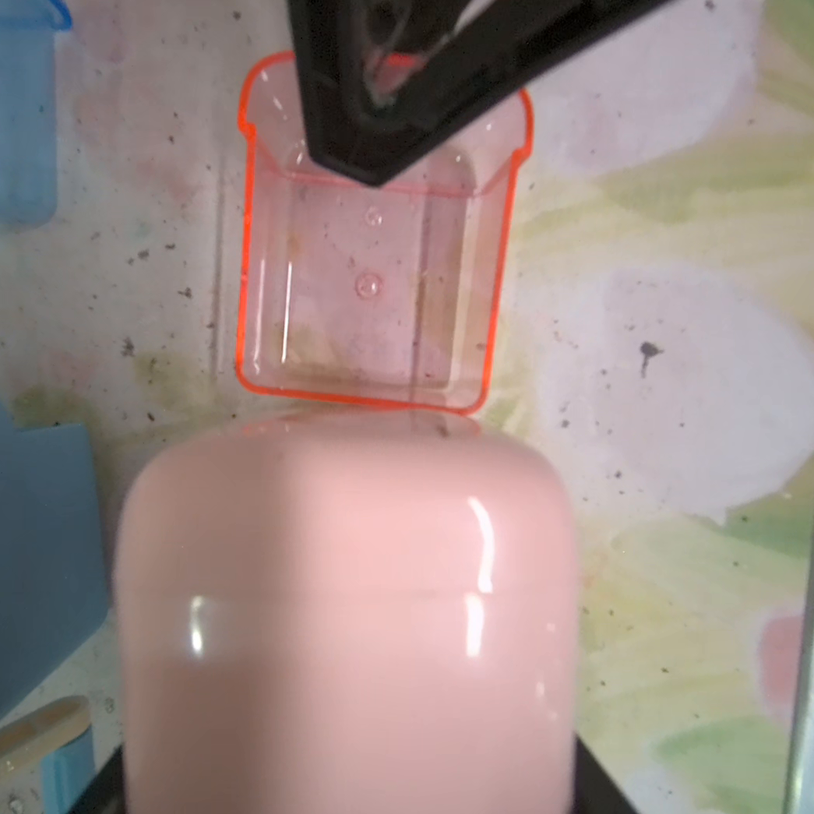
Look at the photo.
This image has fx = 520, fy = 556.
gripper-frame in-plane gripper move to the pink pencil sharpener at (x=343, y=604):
0.0 inches left and 1.9 inches up
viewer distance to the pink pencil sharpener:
2.1 inches
